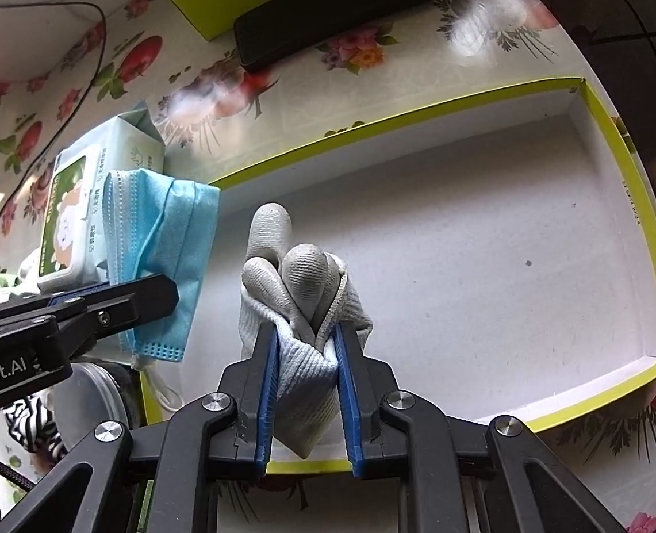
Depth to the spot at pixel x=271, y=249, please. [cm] 13cm
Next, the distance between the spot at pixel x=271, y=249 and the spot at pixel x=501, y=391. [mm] 130mm
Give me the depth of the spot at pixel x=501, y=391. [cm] 15cm
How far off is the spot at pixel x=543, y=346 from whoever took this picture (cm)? 15cm
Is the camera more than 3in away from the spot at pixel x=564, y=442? yes
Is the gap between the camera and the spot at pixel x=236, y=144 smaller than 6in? no
